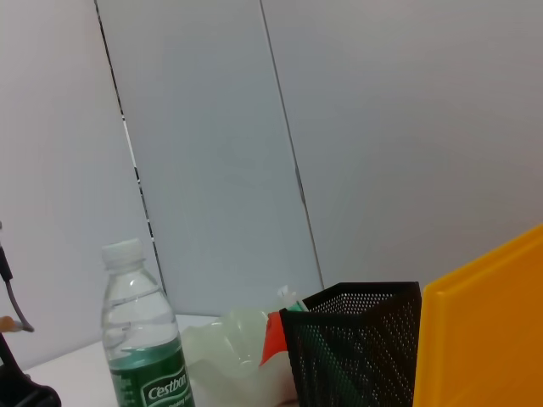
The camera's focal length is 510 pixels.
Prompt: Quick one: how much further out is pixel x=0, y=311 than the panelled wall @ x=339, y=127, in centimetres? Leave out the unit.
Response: 17.6

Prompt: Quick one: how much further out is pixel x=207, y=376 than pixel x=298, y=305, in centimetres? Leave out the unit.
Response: 8.5

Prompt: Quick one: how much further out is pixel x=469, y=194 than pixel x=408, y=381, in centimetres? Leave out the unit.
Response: 17.2

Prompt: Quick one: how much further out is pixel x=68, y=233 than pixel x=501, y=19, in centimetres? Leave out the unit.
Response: 40.2

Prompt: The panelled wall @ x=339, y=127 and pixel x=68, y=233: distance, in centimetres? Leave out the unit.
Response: 51.1

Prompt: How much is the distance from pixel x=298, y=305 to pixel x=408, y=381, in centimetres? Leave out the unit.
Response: 8.6

